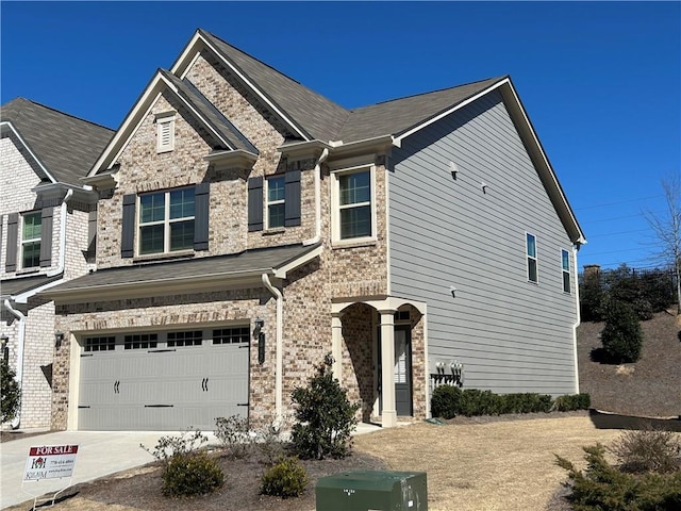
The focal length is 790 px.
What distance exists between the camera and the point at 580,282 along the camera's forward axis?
3856 centimetres

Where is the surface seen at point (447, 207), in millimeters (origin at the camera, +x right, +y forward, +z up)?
(2821, 20969, 1277)

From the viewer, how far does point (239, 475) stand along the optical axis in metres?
12.2

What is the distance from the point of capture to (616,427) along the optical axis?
59.4 feet

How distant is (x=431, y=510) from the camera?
32.0ft

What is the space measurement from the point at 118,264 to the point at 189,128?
4035 millimetres

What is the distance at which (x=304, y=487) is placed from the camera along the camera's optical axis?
11.0 metres

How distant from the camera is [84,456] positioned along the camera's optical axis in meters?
15.2

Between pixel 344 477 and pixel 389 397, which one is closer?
pixel 344 477

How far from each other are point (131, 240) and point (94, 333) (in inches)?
103

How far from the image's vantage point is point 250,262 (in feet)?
57.9

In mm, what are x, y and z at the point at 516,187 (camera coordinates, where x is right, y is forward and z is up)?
(5566, 25125, 2136)

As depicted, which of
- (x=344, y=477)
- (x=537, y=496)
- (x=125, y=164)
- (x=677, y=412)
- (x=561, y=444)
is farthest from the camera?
(x=677, y=412)

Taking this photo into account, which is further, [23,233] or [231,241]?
[23,233]

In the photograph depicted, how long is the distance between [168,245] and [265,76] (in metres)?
5.25

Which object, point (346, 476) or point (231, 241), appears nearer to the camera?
point (346, 476)

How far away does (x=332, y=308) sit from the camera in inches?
727

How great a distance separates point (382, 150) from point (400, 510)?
12.6 metres

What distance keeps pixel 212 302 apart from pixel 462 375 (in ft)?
22.6

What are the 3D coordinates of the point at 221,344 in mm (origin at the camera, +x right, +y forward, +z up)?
(-2633, 17641, -1972)

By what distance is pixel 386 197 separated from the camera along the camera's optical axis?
18.2 meters

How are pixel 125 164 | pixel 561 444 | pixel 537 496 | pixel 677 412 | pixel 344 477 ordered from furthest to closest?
pixel 677 412
pixel 125 164
pixel 561 444
pixel 537 496
pixel 344 477

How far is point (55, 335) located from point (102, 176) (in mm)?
4346
